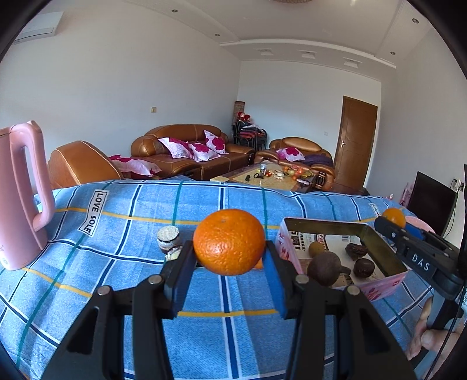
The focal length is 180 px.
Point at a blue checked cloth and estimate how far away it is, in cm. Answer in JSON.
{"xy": [227, 333], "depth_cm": 14.1}
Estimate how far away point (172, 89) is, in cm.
240.7
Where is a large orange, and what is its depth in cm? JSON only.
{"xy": [229, 242], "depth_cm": 9.9}
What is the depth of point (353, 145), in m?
3.24
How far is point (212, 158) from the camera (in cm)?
254.0
